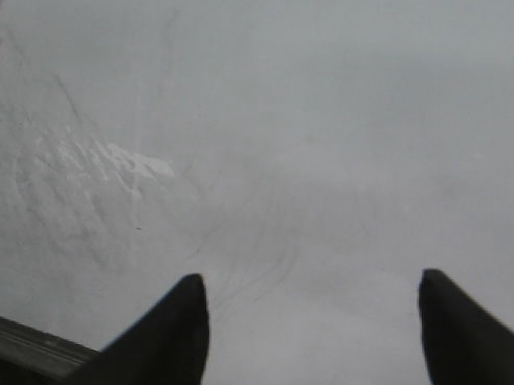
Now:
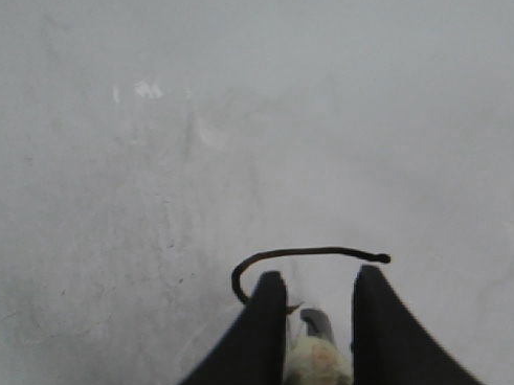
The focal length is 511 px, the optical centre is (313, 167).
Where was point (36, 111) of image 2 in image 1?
out of view
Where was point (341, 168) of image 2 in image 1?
[58, 5]
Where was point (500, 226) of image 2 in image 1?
out of view
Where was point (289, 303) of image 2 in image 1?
on the gripper
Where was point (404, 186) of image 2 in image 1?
out of view
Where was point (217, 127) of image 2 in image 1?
out of view
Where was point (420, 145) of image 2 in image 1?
out of view
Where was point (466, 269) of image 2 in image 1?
[151, 28]
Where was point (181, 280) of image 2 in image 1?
out of view
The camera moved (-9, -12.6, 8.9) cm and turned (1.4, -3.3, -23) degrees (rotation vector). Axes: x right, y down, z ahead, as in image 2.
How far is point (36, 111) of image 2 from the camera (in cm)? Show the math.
Match in image 1: out of view, so can't triangulate
Estimated depth ~ 24.7 cm
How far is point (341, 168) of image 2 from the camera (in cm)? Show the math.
Match in image 1: (58, 5)
Lens distortion: small
With the camera's turn undone = (58, 5) rotated by (-1.4, 3.3, 23) degrees = (173, -56)
Parallax in y = -56 - 168 = -224 px
Pixels from centre = -56 - 167 = -223 px
Depth = (focal length * move down - pixels from centre * move ahead) / parallax = (511 * (-12.6) - (-223) * 8.9) / (-224) = (-6438.6 - (-1984.7)) / (-224) = -4453.9 / (-224) = 19.9 cm
